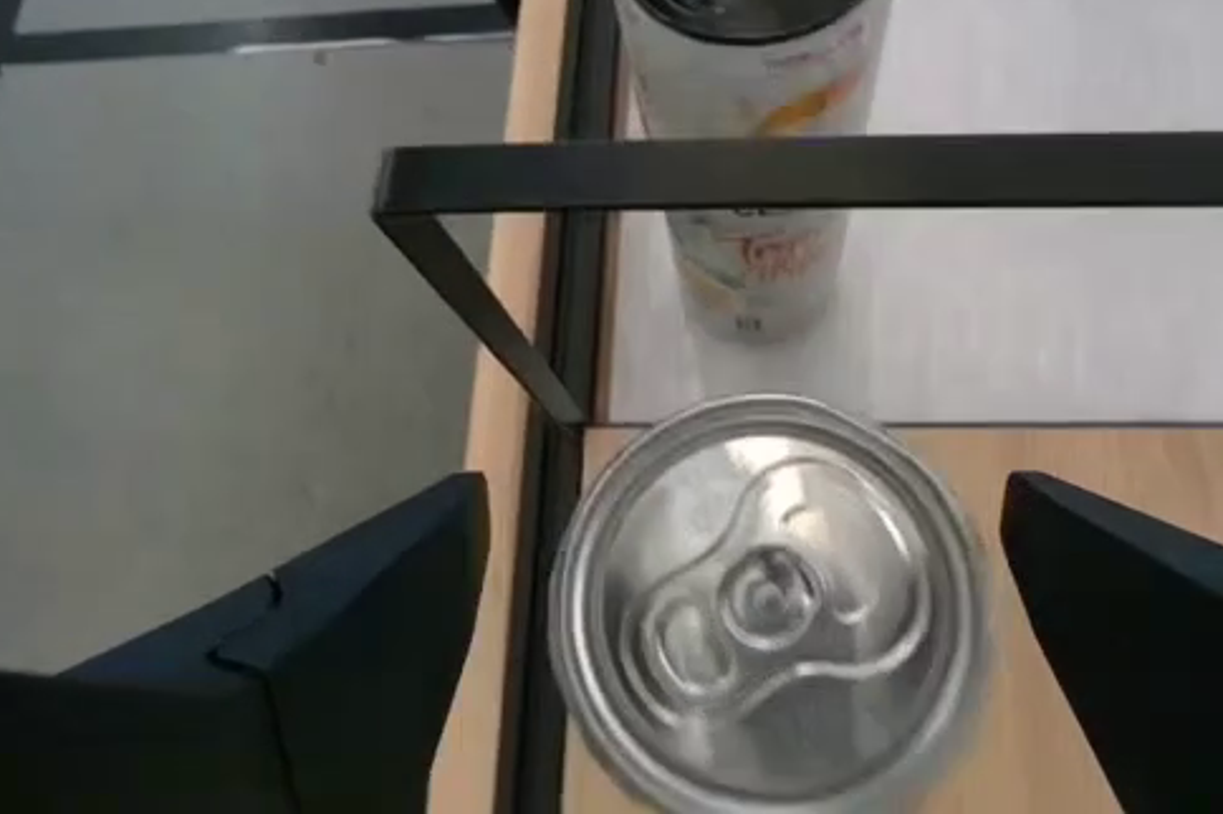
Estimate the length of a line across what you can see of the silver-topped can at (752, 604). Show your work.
Actual span ≈ 5.6 cm
Edge pixels: (552, 604), (984, 604)
Apparent span = 984 - 552 = 432 px
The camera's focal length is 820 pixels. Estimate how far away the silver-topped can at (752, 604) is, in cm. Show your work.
Depth = focal length * actual span / apparent span = 820 * 5.6 / 432 = 10.6 cm
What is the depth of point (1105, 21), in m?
0.32
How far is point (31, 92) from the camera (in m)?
1.40
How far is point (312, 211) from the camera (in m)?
1.25
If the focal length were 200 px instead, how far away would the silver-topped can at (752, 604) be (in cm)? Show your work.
Depth = focal length * actual span / apparent span = 200 * 5.6 / 432 = 2.6 cm
